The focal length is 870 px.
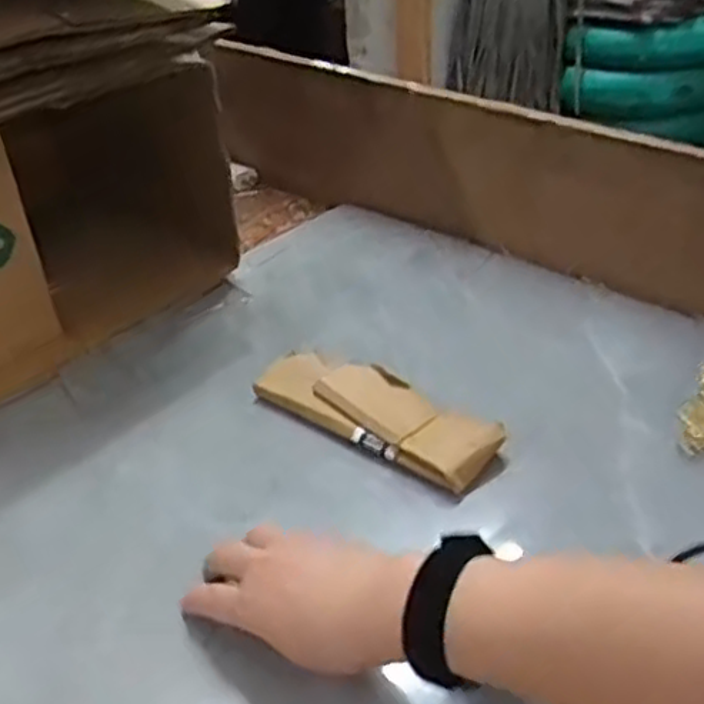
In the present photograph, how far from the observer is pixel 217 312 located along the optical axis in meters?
0.85

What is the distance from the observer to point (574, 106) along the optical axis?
1.94 metres

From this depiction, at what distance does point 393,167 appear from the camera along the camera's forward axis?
1.01 meters

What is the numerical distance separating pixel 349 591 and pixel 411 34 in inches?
66.15

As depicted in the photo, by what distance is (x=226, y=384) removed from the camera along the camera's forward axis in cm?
73.8

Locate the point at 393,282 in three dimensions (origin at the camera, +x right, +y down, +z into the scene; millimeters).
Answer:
(41, -69, 875)

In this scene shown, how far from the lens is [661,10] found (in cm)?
181.9

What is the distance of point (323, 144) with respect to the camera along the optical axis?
1.10 m

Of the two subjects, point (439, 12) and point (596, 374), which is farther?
point (439, 12)

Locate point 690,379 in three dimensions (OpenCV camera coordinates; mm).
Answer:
(269, 22, 698)

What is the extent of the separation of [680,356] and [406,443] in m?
0.26

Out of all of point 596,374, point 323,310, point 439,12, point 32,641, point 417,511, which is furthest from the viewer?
point 439,12

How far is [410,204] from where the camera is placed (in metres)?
1.03

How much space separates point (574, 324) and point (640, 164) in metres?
0.15

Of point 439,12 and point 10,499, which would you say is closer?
point 10,499

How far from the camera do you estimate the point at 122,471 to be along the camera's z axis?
2.095ft

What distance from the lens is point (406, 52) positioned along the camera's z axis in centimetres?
193.5

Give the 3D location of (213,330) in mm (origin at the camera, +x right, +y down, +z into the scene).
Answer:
(-130, -20, 822)

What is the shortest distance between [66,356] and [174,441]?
0.571 ft

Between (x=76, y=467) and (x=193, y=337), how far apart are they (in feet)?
0.67

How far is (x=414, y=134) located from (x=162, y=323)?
34.1 cm

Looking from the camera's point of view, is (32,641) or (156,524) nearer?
(32,641)

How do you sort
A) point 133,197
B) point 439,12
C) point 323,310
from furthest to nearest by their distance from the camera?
point 439,12 → point 133,197 → point 323,310
